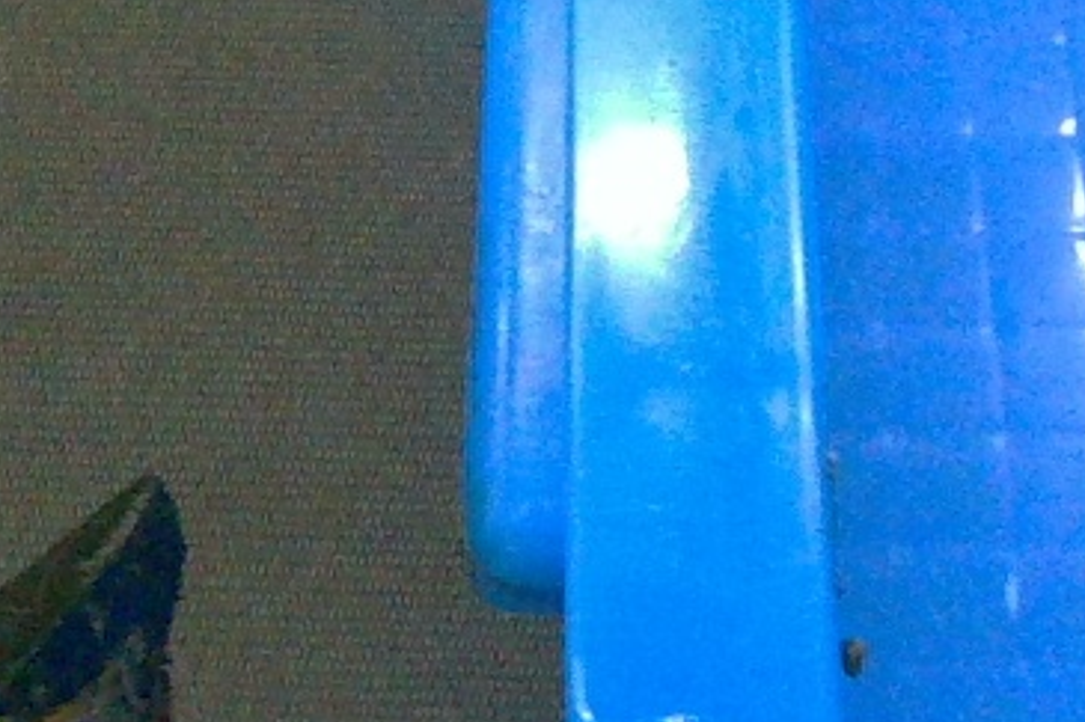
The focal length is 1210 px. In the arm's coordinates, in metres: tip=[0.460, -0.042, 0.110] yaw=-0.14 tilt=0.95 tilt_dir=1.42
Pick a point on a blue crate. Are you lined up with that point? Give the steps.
Blue crate: pixel (991, 158)
Where the gripper would land if lowered straight down: (682, 530)
Gap right in the image ≈ 0.077 m
Gap up in the image ≈ 0.096 m
Image right, in the arm's axes = (cos(yaw), sin(yaw)) = (cos(-0.14), sin(-0.14)) = (0.990, -0.140)
Image up, in the arm's axes = (-sin(yaw), cos(yaw)) = (0.140, 0.990)
Move = gap right * image right + gap up * image up = 0.077 * (0.990, -0.140) + 0.096 * (0.140, 0.990) = (0.090, 0.084) m
Goal = tip + move = (0.460, -0.042) + (0.090, 0.084) = (0.550, 0.042) m
Length of the move = sqrt(0.090^2 + 0.084^2) = 0.123 m
Lined up (within 0.02 m)? 0.123 >= 0.02, so no
